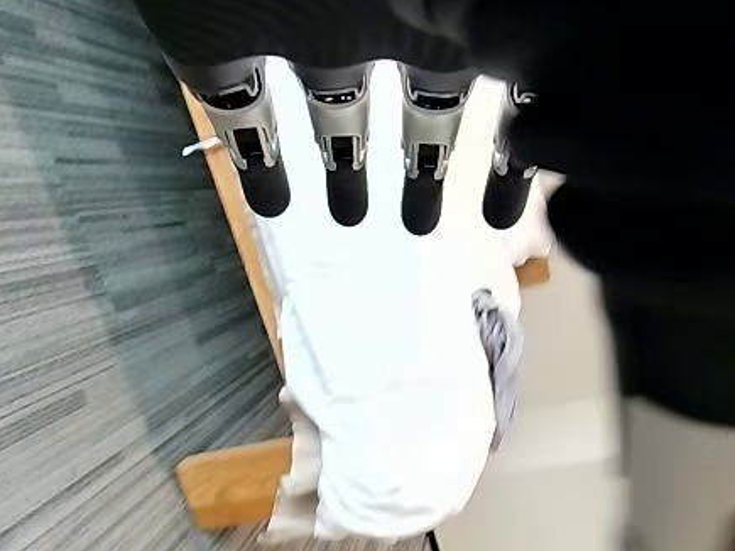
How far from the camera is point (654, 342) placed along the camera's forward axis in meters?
0.096

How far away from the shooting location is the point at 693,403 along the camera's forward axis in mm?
102

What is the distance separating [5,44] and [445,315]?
0.751 m

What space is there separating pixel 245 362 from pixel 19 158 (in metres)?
0.579

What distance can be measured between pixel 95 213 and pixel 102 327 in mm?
190

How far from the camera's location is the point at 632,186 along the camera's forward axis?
2.40 inches

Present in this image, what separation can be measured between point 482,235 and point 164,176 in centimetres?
66.1

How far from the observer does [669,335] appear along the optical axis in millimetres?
88

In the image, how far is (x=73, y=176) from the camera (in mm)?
900

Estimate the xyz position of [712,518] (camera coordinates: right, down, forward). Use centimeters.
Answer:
(8.9, 6.3, 12.5)

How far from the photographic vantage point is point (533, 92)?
0.062m

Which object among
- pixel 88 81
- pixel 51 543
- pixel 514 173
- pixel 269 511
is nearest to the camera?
pixel 514 173

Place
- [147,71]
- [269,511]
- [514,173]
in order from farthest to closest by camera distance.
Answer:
[147,71] > [269,511] > [514,173]

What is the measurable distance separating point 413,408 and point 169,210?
2.127 feet

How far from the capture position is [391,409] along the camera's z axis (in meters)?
0.764

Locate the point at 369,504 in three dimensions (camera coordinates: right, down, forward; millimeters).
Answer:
(3, 351, 786)

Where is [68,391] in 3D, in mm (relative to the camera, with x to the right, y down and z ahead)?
(-430, 170, 797)

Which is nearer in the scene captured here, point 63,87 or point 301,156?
point 301,156

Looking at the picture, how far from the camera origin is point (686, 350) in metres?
0.091

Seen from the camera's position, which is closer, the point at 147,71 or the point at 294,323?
the point at 294,323

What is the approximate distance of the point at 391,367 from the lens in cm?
75.5

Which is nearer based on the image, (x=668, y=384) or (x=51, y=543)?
(x=668, y=384)

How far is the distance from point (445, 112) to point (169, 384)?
3.143 ft
